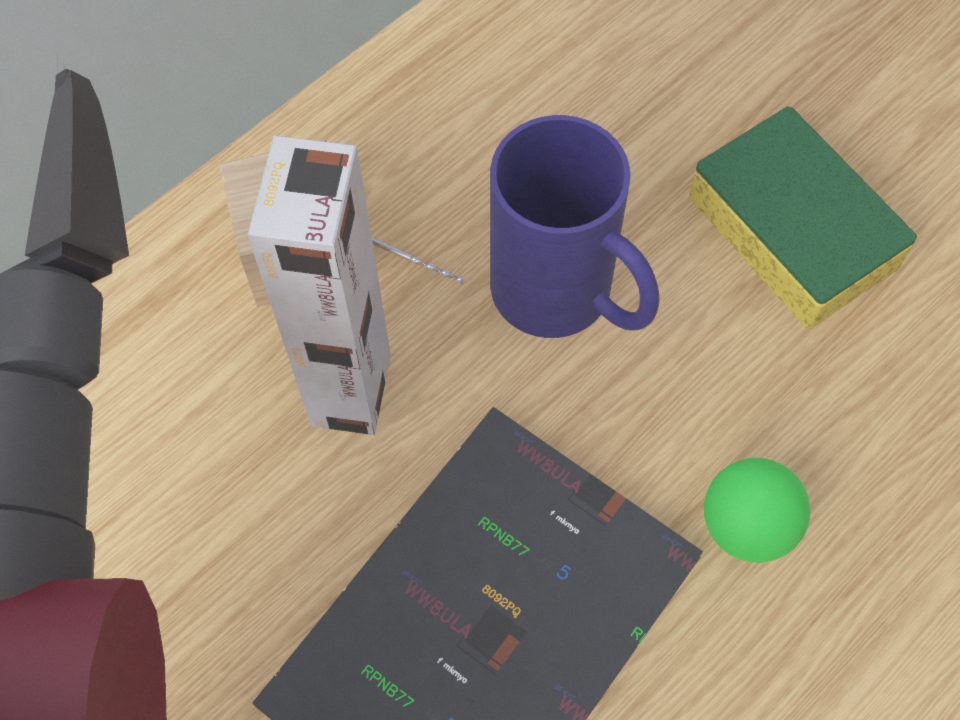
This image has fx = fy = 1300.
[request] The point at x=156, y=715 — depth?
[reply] The camera is 482 mm from the point at x=156, y=715.
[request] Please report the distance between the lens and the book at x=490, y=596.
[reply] It's 653 mm away.
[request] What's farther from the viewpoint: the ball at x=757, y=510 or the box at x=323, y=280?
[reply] The ball is deeper.
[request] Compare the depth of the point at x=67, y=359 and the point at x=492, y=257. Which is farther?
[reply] The point at x=492, y=257 is deeper.
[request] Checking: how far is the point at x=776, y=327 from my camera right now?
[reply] 728 mm or so.
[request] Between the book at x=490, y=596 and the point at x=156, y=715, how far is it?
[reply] They're about 213 mm apart.
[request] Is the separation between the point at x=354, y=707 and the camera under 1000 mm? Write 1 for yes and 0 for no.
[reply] 1
